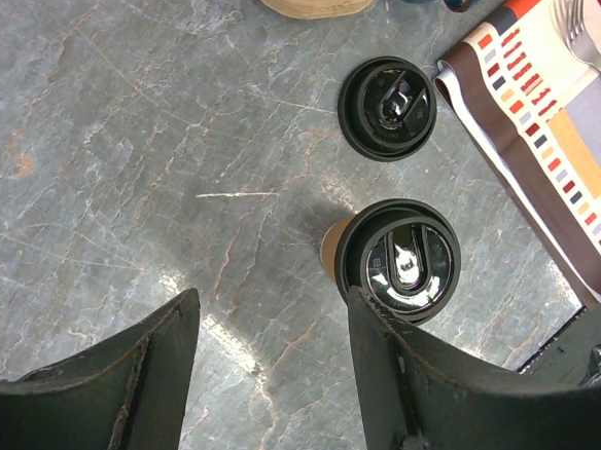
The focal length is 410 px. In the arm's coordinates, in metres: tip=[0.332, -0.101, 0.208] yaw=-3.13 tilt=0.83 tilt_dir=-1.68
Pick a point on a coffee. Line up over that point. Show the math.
Coffee: pixel (398, 261)
Going straight down, the gripper lands at: (246, 254)
Offset right in the image ≈ 0.093 m
Offset up in the image ≈ 0.002 m
Image right, in the arm's axes = (cos(yaw), sin(yaw)) = (cos(-3.13), sin(-3.13)) = (-1.000, -0.012)
Image up, in the arm's axes = (-sin(yaw), cos(yaw)) = (0.012, -1.000)
Move = offset right × image right + offset up × image up = 0.093 × (-1.000, -0.012) + 0.002 × (0.012, -1.000) = (-0.093, -0.003) m
Target = tip + move = (0.332, -0.101) + (-0.093, -0.003) = (0.239, -0.104) m
Distance to move = √((-0.093)² + (-0.003)²) = 0.093 m
Already lined up (within 0.02 m)? 0.093 ≥ 0.02, so no
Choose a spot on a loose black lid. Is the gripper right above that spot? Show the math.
Loose black lid: pixel (387, 106)
Going straight down, the gripper lands at: (246, 254)
Offset right in the image ≈ 0.118 m
Offset up in the image ≈ 0.125 m
Image right, in the arm's axes = (cos(yaw), sin(yaw)) = (cos(-3.13), sin(-3.13)) = (-1.000, -0.012)
Image up, in the arm's axes = (-sin(yaw), cos(yaw)) = (0.012, -1.000)
Move = offset right × image right + offset up × image up = 0.118 × (-1.000, -0.012) + 0.125 × (0.012, -1.000) = (-0.116, -0.126) m
Target = tip + move = (0.332, -0.101) + (-0.116, -0.126) = (0.216, -0.227) m
Distance to move = √((-0.116)² + (-0.126)²) = 0.171 m
Lined up (within 0.02 m)? 0.171 ≥ 0.02, so no
